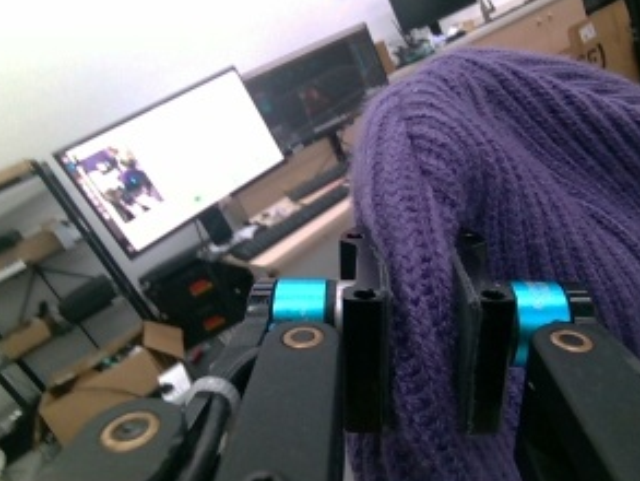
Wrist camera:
Let me check the distance from the point at column 623, row 372 to the point at column 357, row 55. Use cm. Format: JSON
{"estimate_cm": 190}
Given 450 centimetres, is the point at column 252, row 44 nearer the camera than that? Format: JSON
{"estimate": true}
How far away from the viewer does the point at column 357, row 55 sit (cm)? Format: JSON
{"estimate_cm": 182}
